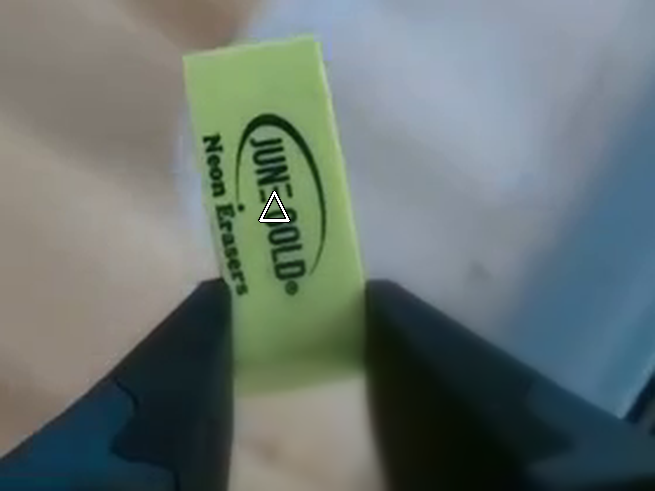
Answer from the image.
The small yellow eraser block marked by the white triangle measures 0.019 m across.
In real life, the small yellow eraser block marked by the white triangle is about 0.047 m long.
